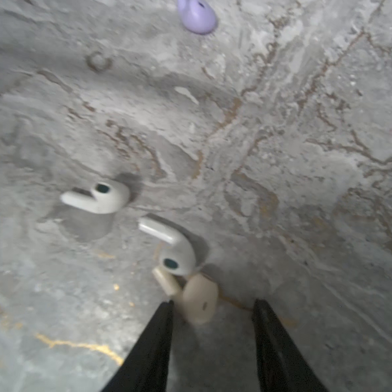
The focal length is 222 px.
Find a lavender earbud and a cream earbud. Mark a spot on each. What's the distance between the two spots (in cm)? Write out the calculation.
Lavender earbud: pixel (196, 11), depth ≈ 10.8 cm
Cream earbud: pixel (199, 299), depth ≈ 9.7 cm
Gap across the image ≈ 12.7 cm
Depth gap = 10.8 − 9.7 = 1.1 cm
Distance = √(gap across the image² + depth gap²) = √(12.7² + 1.1²) = 12.7 cm
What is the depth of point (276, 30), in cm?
11.9
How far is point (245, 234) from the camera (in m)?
0.104
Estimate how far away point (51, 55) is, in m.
0.120
